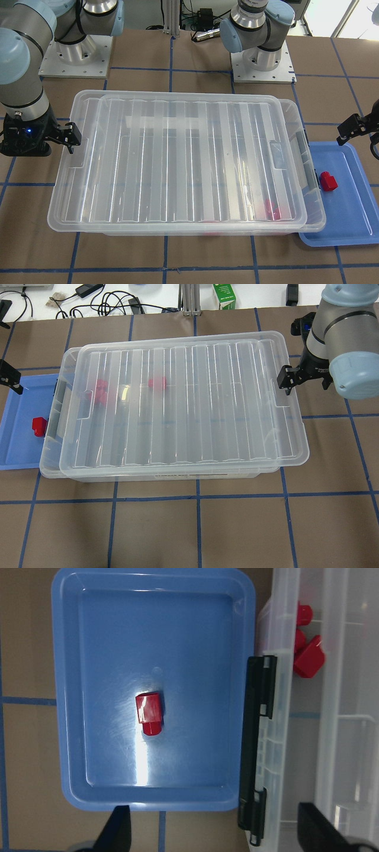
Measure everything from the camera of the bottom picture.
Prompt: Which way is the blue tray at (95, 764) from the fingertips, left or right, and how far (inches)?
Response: Approximately 6.1 in to the left.

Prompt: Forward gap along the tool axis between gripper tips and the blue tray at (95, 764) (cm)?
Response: Looks like 23.9 cm.

